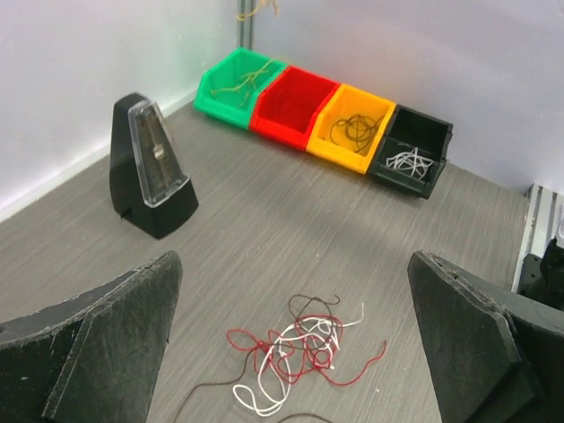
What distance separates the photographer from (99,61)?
25.36 inches

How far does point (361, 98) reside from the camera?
0.78m

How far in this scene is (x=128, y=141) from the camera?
0.50m

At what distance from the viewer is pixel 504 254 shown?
64.3 cm

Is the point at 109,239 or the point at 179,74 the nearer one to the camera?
the point at 109,239

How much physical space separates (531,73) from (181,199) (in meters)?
0.64

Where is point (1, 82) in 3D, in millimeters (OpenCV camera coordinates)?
(-371, -171, 536)

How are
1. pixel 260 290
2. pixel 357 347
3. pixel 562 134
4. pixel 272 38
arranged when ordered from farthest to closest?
pixel 272 38 > pixel 562 134 > pixel 260 290 > pixel 357 347

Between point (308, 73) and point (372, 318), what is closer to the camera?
point (372, 318)

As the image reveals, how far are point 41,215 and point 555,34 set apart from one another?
0.87 m

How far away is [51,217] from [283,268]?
35.8cm

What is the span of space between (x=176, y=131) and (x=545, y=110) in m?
0.70

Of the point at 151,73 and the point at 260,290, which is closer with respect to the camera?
the point at 260,290

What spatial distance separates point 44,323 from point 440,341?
0.10 metres

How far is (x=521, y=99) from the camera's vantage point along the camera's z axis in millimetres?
697

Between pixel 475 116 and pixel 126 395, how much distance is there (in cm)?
82.5

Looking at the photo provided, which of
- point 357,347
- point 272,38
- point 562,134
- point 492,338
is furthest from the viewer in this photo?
point 272,38

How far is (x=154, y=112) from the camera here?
0.50 m

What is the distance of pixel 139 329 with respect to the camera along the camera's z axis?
0.11 m

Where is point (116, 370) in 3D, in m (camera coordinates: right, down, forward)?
(-0.041, 0.039, 0.098)

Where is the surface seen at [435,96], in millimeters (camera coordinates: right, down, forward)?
(319, -239, 781)

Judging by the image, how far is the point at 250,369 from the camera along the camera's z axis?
0.48 metres

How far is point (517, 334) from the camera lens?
0.243ft
